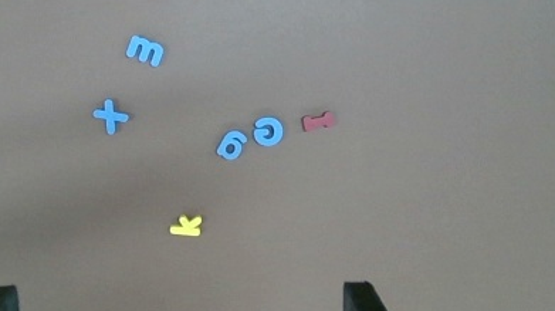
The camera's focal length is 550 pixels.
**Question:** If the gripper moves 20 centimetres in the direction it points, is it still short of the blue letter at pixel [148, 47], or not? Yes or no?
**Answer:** Yes.

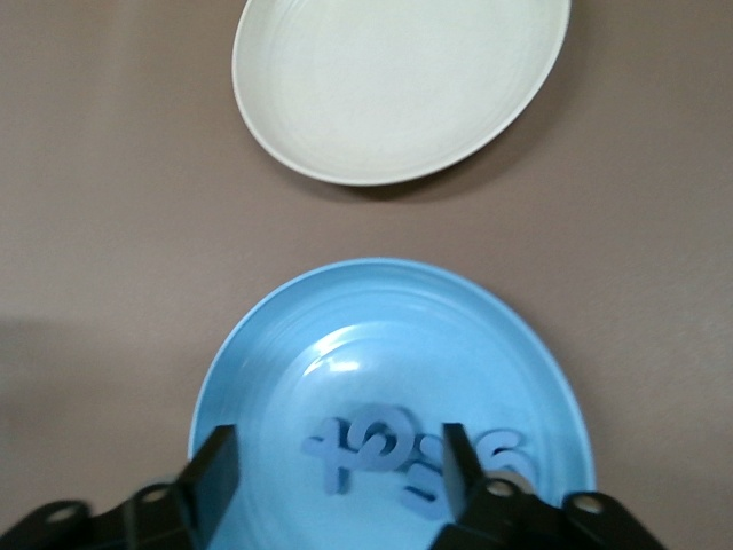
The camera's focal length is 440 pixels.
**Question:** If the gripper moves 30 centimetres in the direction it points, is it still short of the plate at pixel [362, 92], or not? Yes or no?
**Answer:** No.

